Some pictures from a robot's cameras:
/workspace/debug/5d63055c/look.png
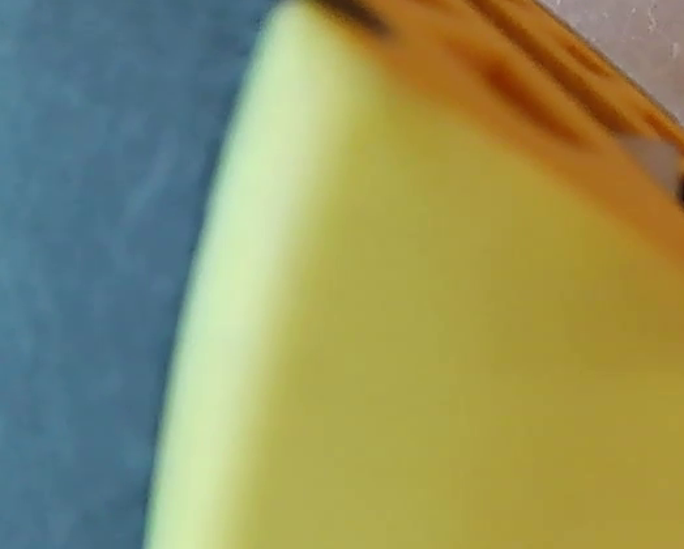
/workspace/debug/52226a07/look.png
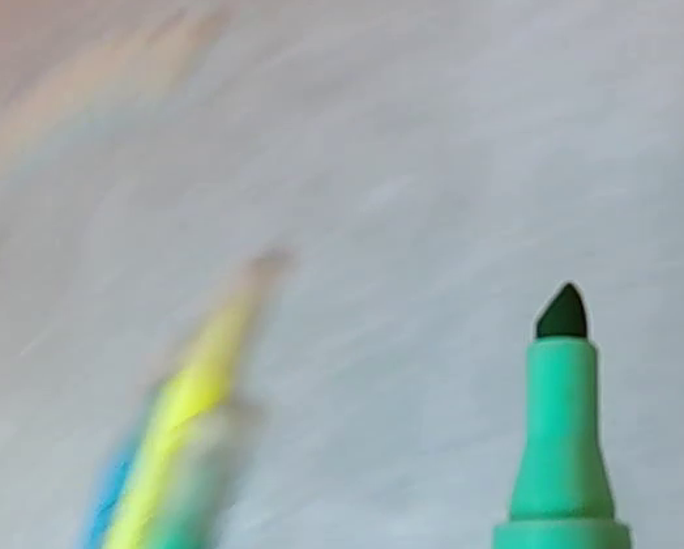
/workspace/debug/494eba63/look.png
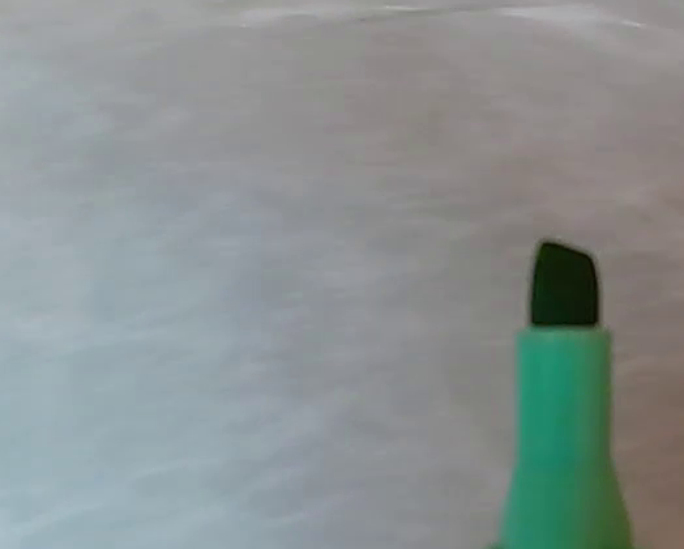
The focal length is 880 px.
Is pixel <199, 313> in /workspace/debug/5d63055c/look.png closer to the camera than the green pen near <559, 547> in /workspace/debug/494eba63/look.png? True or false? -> True
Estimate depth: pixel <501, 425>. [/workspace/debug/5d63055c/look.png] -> 0.038 meters
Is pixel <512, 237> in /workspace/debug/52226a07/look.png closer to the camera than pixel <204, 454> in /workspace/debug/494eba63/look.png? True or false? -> False
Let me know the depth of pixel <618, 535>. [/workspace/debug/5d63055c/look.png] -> 0.041 meters
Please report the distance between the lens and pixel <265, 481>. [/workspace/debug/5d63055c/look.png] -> 0.038 meters
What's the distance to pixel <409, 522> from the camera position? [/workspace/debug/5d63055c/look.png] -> 0.039 meters
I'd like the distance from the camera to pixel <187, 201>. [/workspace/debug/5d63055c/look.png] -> 0.038 meters
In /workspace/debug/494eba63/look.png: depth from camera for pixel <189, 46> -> 0.183 meters
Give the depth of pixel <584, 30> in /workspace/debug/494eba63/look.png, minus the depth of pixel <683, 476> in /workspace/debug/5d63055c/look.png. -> 0.121 meters
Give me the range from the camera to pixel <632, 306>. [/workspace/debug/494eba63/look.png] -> 0.145 meters
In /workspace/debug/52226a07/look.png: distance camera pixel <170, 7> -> 0.380 meters
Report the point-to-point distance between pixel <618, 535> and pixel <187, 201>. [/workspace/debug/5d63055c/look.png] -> 0.026 meters
